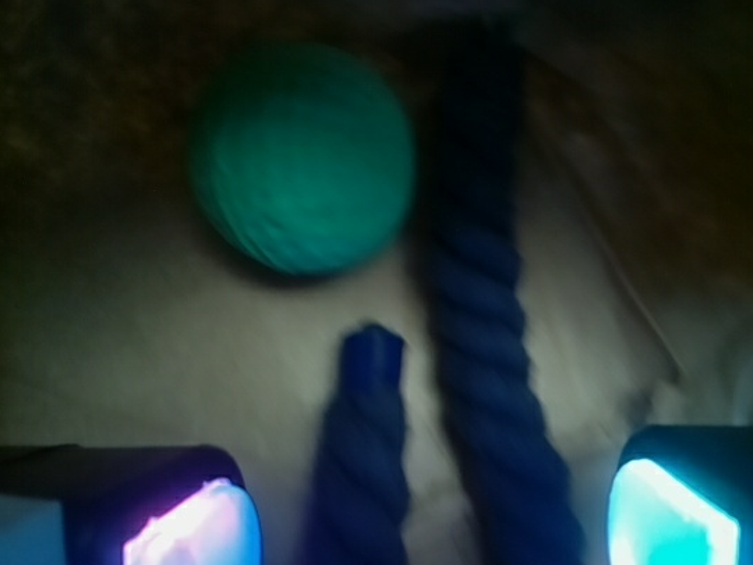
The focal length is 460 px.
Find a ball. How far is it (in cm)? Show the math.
Location: (300, 142)
Edge pixels: (301, 43), (301, 274)
Span in pixels = 274 - 43 = 231 px
Physical span ≈ 4.0 cm
Distance from the camera = focal length * physical span / span in pixels = 460 * 4.0 / 231 = 8.0 cm
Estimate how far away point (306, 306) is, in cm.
8.5
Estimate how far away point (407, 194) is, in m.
0.082
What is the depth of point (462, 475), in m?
0.082
